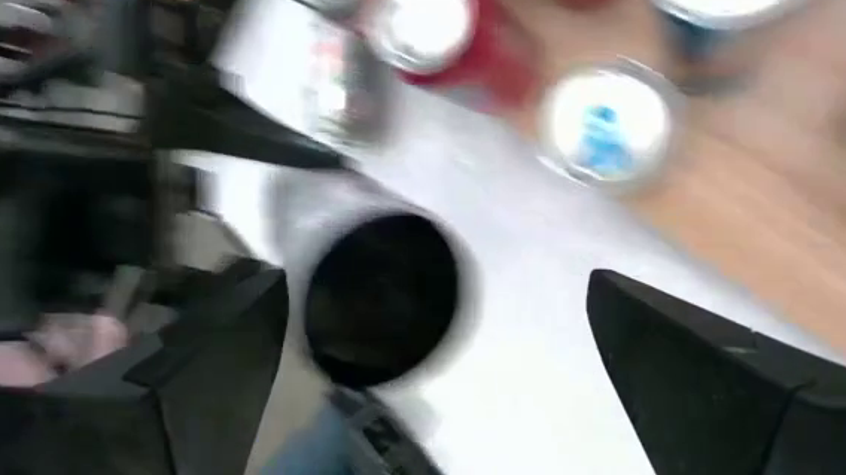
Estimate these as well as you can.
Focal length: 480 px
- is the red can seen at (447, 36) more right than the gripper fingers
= Yes.
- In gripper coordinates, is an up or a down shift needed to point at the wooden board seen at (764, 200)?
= down
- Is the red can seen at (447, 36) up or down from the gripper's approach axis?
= up
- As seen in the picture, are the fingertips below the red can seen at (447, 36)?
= Yes.
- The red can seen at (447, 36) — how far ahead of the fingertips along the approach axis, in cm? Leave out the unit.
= 15.2
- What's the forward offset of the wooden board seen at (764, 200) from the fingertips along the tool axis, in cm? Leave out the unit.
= 15.3
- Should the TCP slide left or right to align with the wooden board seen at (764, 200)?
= right
